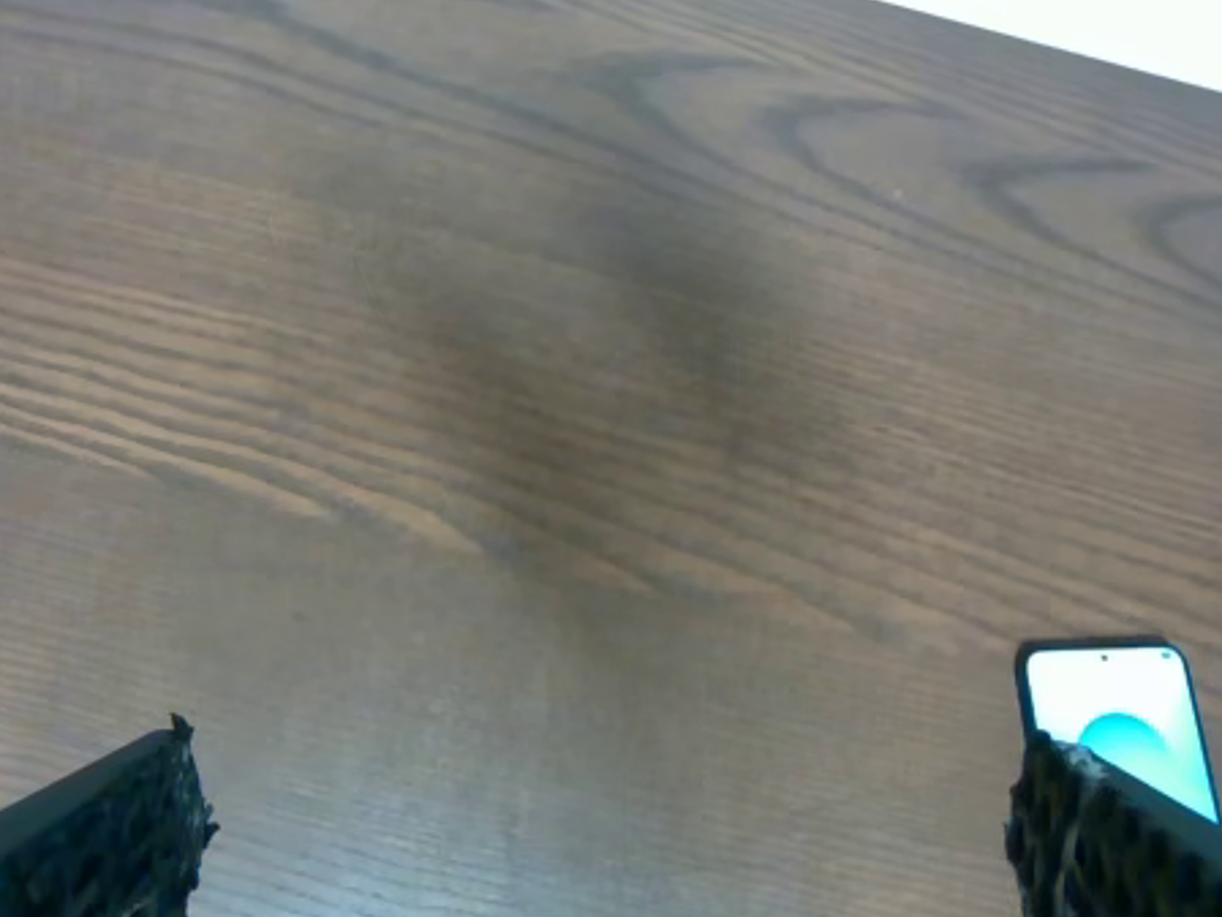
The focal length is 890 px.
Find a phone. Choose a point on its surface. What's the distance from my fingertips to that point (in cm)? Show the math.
Where the fingertips would meet: pixel (612, 792), depth: about 9.5 cm
Phone: pixel (1109, 687), depth: about 37.0 cm
Ahead = object depth - fingertip depth = 37.0 - 9.5 = 27.5 cm
Right of the fingertips: about 20.6 cm
Down from the fingertips: about 5.4 cm
Distance = sqrt(ahead^2 + right^2 + down^2) = sqrt(27.5^2 + 20.6^2 + 5.4^2) = 34.8 cm
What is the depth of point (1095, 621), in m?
0.388
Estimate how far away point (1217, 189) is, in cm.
47.5
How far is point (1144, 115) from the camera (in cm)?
48.6
